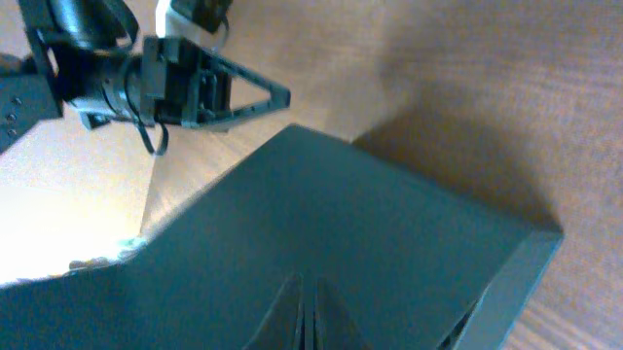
Comparing how far the lid at <370, 219> and the surface at <552, 25> are from the camera, the nearer is the lid at <370, 219>.
Comparing how far the surface at <274, 173> and the surface at <375, 79> are from the camera, the nearer is the surface at <274, 173>.
Comparing how far the surface at <399, 214> and the surface at <187, 95> are from the camera, the nearer is the surface at <399, 214>.
Comparing how far the surface at <462, 221> and the surface at <422, 111> are from the camera, the nearer is the surface at <462, 221>.
